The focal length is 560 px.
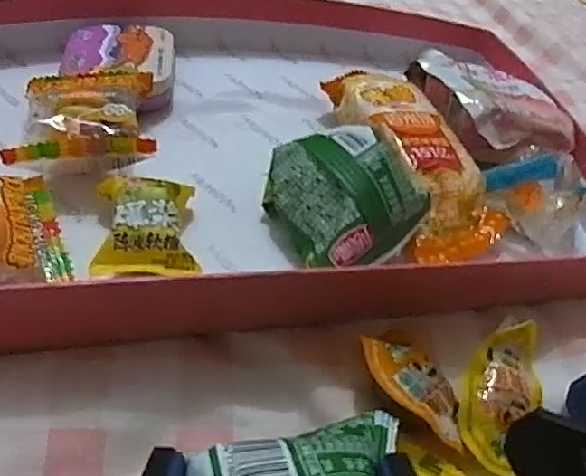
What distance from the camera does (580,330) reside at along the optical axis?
0.646 feet

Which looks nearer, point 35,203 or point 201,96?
point 35,203

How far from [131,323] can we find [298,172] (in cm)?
7.3

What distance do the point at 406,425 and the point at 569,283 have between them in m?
0.09

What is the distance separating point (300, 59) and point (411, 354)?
18.1cm

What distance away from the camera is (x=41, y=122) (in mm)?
177

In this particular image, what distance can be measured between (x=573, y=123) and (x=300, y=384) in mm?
198

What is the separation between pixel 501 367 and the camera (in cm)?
15.8

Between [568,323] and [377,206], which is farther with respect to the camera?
[568,323]

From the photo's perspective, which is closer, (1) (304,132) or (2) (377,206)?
(2) (377,206)

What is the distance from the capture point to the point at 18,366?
0.445ft

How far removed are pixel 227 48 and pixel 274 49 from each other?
0.03 meters

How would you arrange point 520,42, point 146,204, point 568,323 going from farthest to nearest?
point 520,42, point 568,323, point 146,204

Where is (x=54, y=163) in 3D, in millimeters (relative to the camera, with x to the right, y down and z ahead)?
(-80, -27, 175)

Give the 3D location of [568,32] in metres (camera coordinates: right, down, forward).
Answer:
(0.312, -0.246, 0.551)

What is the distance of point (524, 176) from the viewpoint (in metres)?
0.20

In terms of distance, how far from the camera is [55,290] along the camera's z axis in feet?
0.40

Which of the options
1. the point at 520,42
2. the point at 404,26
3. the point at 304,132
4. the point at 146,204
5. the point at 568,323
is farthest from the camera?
the point at 520,42

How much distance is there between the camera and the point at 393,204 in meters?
0.17

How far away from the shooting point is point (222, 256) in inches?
6.91

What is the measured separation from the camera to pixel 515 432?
0.412 ft

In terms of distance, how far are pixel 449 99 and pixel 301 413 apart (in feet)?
0.51

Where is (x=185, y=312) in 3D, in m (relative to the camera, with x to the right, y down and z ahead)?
(-0.028, 0.019, 0.144)
